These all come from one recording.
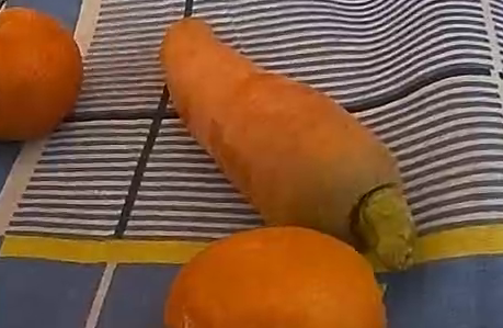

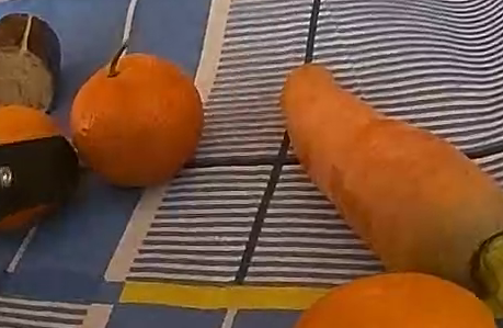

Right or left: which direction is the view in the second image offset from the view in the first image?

left

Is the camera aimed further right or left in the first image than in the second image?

right

